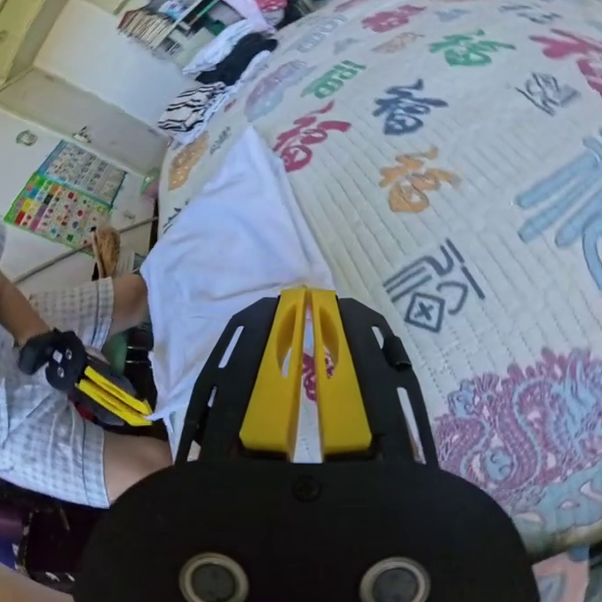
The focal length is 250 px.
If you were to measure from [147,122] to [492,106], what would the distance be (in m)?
3.122

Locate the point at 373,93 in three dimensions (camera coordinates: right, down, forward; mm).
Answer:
(80, -234, 217)

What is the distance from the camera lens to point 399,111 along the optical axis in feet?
0.636

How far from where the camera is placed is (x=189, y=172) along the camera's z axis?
1.570ft

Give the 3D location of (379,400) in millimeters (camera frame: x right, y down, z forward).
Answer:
(23, 29, 68)

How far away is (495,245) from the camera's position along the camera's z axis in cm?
13.3

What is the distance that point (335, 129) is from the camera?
239 mm

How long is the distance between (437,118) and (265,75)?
1.471 feet

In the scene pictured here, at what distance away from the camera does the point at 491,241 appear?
0.441ft

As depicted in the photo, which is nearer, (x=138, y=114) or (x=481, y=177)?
(x=481, y=177)

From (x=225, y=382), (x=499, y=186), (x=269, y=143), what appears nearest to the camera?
(x=225, y=382)

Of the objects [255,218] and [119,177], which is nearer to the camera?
[255,218]

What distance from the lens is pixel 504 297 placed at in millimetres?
125

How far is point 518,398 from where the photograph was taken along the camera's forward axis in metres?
0.108

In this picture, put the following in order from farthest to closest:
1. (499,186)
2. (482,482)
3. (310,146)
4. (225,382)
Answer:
(310,146) → (499,186) → (482,482) → (225,382)

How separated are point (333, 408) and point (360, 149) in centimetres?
23.5

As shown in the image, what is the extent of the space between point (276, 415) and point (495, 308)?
144 millimetres

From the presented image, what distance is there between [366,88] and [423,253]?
0.744 feet

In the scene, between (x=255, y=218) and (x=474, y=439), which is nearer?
(x=474, y=439)

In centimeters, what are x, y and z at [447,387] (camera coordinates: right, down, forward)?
(9.2, 5.5, 13.6)

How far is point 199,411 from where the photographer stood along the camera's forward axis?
0.220ft

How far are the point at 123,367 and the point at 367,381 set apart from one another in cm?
69.8

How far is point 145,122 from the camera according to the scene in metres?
1.959
